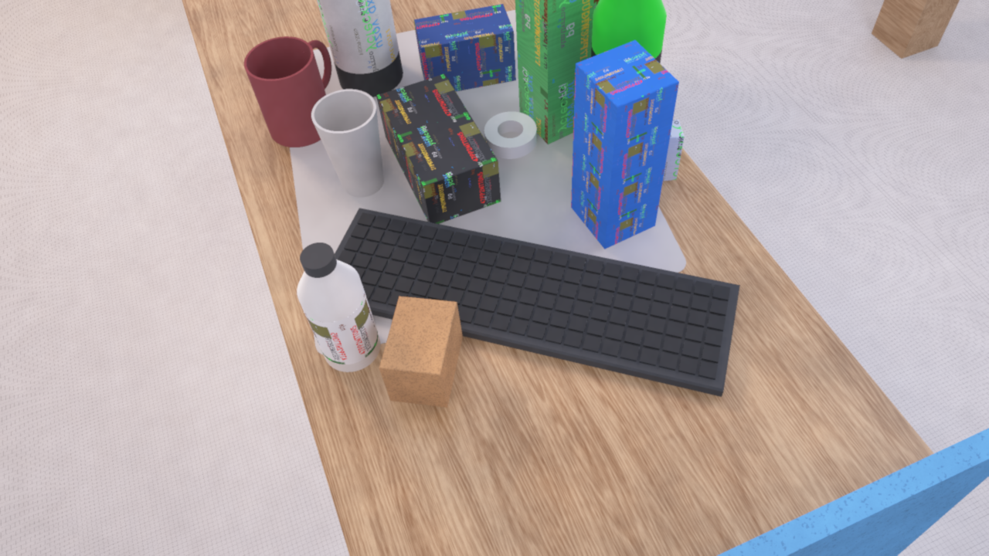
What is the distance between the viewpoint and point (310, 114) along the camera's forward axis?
0.965 metres

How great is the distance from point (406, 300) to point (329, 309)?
84 mm

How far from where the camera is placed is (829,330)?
793 mm

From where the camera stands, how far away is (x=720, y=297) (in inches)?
31.61

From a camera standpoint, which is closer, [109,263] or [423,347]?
[423,347]

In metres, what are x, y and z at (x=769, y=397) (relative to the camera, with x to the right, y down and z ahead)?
(0.265, 0.115, 0.752)

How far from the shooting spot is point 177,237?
2.001m

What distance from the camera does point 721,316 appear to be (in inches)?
31.06

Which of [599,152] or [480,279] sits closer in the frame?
[599,152]

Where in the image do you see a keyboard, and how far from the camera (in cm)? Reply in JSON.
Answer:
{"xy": [551, 299], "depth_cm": 81.4}

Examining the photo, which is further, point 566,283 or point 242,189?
point 242,189

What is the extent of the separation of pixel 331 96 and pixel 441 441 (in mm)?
407

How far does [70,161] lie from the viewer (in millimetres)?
2193

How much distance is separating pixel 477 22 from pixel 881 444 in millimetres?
673

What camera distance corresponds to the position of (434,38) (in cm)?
98.6

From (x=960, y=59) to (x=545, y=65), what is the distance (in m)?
1.900

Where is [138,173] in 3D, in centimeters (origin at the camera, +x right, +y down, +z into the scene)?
(-97.7, -28.7, 214.9)

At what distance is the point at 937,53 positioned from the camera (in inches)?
88.78
